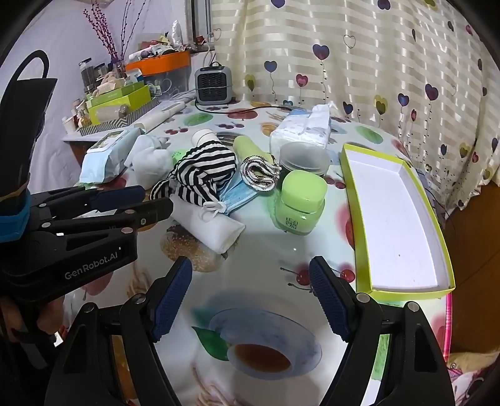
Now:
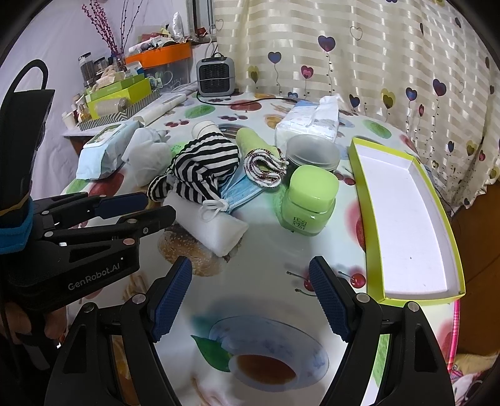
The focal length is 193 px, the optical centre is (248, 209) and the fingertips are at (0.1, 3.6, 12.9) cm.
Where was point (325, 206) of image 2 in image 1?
[315, 207]
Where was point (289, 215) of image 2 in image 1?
[282, 216]
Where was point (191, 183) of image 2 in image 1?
[192, 187]
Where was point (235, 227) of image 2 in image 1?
[232, 227]
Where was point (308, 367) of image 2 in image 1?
[302, 356]
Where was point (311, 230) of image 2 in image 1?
[302, 230]
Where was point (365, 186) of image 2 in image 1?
[354, 189]
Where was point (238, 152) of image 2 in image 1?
[235, 159]
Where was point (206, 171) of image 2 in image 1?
[206, 176]
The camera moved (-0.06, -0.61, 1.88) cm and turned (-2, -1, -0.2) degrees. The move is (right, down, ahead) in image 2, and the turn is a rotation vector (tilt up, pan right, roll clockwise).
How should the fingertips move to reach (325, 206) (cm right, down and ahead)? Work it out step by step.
Match in image 1: (315, 207)
Lens distortion: small
With the camera's turn undone = (315, 207) rotated by (2, 1, 0.2) degrees = (319, 200)
Disparity in x = 319 − 325 = -6 px, too small to triangulate
Depth ≈ 16.9 cm
Right of the camera ≈ 7.1 cm
Down from the camera ≈ -0.3 cm
From the fingertips = (right, down, depth) − fingertips = (7.1, -0.3, 16.9) − (0.1, 3.6, 12.9) = (7.0, -3.9, 4.0) cm
Between the fingers? no
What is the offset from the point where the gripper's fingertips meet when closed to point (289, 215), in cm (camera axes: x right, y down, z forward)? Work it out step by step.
Match in image 1: (282, 216)
Lens distortion: small
With the camera's turn undone = (282, 216) rotated by (2, 1, 0.2) degrees = (285, 209)
Disparity in y = 209 − 215 = -6 px, too small to triangulate
Depth ≈ 19.6 cm
Right of the camera = (x − centre x) × depth ÷ focal length = (289 − 248) × 19.6 ÷ 193 = 4.2 cm
Down from the camera = (y − centre y) × depth ÷ focal length = (215 − 209) × 19.6 ÷ 193 = 0.6 cm
From the fingertips = (right, down, depth) − fingertips = (4.2, 0.6, 19.6) − (0.1, 3.6, 12.9) = (4.1, -3.0, 6.7) cm
Between the fingers? no
